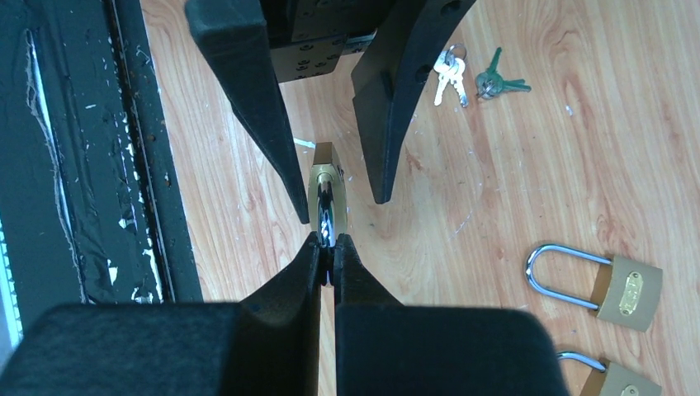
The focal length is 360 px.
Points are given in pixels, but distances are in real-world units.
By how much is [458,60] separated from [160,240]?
31.2cm

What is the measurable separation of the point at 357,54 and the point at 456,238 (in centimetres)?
18.2

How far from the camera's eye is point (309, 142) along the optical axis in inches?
12.15

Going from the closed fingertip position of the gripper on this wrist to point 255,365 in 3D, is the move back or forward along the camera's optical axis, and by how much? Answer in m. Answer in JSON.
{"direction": "back", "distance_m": 0.105}

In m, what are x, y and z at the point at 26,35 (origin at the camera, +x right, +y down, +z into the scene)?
(-0.271, -0.136, 0.299)

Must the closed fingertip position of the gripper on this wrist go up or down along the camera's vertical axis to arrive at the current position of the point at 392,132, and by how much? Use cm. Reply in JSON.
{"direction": "up", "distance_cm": 4.9}

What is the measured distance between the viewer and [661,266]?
31.5 centimetres

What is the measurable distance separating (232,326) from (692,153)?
433mm

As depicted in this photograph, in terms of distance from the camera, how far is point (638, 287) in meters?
0.30

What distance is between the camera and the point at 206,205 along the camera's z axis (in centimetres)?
30.5

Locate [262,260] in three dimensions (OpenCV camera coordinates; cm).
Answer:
(-7.2, 5.5, 30.5)

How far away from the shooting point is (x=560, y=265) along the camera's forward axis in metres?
0.31

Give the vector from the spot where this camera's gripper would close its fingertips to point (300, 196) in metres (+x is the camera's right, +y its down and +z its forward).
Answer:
(-0.018, -0.019, 0.030)

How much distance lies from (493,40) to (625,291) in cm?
24.5

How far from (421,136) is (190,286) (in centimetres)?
24.7

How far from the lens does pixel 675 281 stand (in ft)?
1.03

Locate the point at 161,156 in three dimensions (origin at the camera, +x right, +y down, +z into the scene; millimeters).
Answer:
(-170, -36, 323)

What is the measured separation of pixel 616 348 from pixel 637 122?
20.4 cm

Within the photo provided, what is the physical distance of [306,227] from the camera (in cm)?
30.7

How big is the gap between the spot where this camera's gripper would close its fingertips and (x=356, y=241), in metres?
0.16

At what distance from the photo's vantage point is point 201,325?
0.107ft

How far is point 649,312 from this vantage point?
0.979 feet
